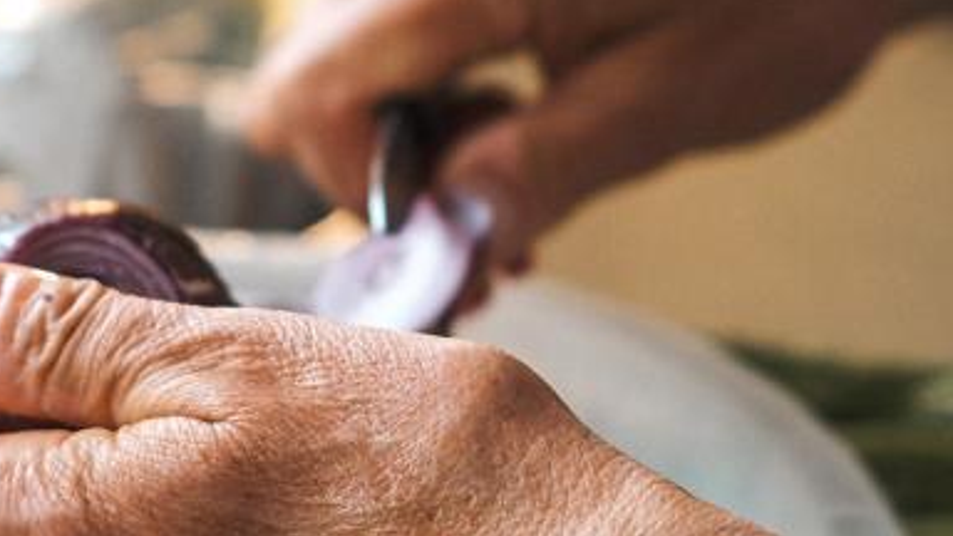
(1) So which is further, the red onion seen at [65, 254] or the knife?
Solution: The knife is further away.
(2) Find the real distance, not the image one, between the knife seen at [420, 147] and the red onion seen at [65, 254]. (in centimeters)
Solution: Looks like 13.9 centimetres.
